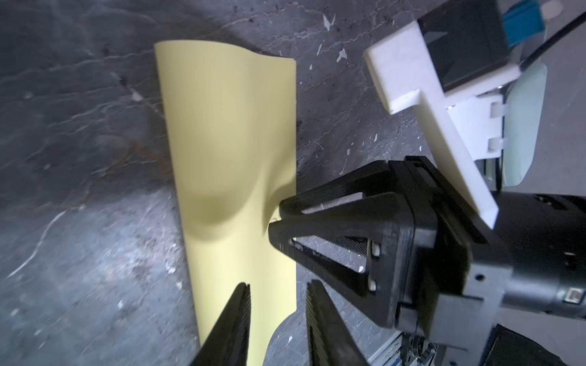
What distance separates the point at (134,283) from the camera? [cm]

12.8 centimeters.

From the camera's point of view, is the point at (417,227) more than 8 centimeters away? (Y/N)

Y.

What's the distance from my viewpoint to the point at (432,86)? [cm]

9.6 centimeters.

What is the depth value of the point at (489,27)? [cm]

8.7 centimeters.

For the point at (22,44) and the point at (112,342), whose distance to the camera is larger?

The point at (112,342).

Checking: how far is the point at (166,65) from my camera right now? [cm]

10.0 centimeters.

